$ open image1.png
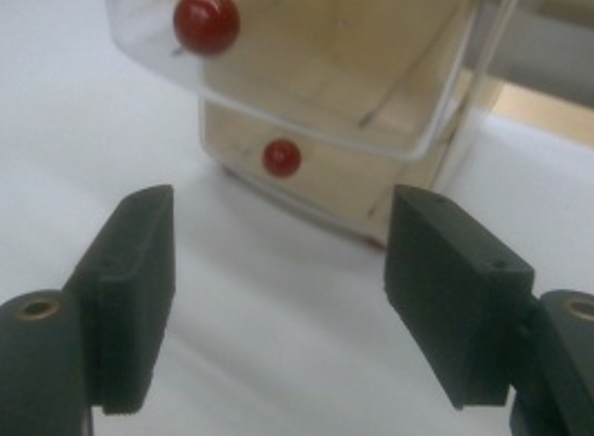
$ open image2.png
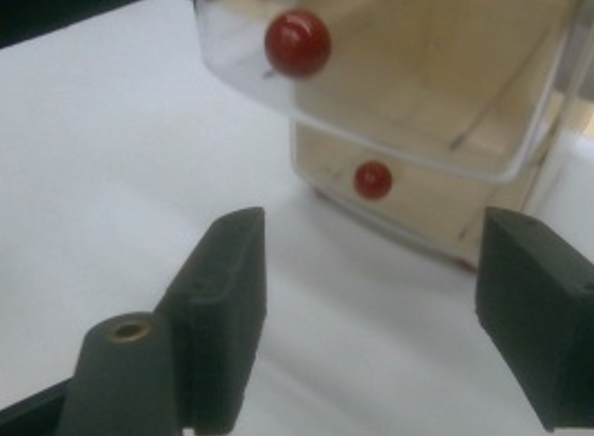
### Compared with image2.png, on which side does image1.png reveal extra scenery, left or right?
right

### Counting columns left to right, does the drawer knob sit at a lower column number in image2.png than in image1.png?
no

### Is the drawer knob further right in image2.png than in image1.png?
yes

